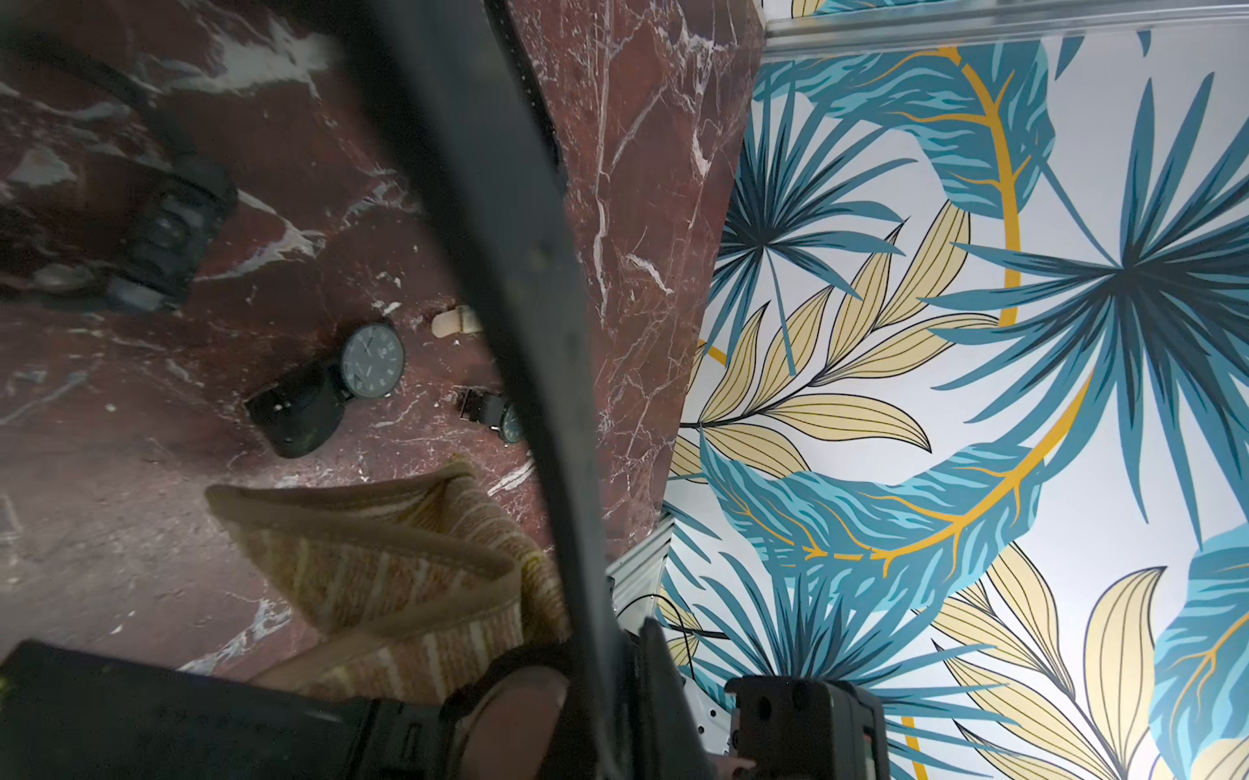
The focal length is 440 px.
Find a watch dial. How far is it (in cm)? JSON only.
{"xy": [371, 364], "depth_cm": 24.0}
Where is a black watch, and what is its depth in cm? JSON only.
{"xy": [483, 407], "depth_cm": 30.4}
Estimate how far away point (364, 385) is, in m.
0.239
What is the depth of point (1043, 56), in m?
0.521
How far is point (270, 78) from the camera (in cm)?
18.5
